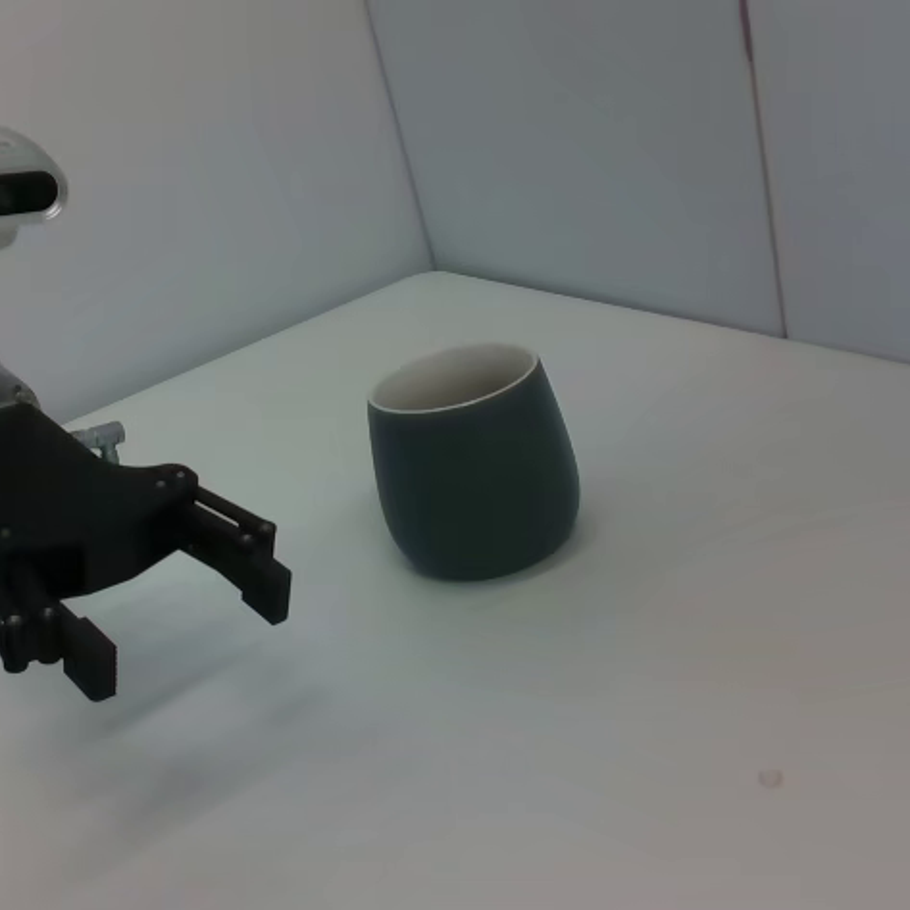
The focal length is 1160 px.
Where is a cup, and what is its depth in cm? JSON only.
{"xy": [472, 451], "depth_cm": 49.9}
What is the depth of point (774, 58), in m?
0.58
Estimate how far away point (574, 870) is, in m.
0.36
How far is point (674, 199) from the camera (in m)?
0.69
